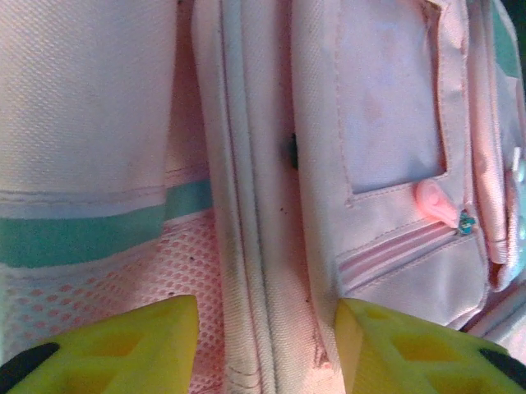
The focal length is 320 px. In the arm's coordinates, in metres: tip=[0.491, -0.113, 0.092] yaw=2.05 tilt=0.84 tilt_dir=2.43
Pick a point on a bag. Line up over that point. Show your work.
Bag: pixel (391, 98)
Where the gripper would land: (267, 313)
Gap right in the picture ≈ 0.073 m
Gap up in the picture ≈ 0.065 m
Picture right, in the arm's axes = (cos(yaw), sin(yaw)) = (cos(2.05), sin(2.05)) = (-0.461, 0.887)
Picture up, in the arm's axes = (-sin(yaw), cos(yaw)) = (-0.887, -0.461)
Move = gap right * picture right + gap up * picture up = 0.073 * (-0.461, 0.887) + 0.065 * (-0.887, -0.461) = (-0.091, 0.035) m
Target = tip + move = (0.491, -0.113) + (-0.091, 0.035) = (0.400, -0.078) m
Length of the move = sqrt((-0.091)^2 + 0.035^2) = 0.097 m
Lined up already (within 0.02 m)? 0.097 >= 0.02, so no
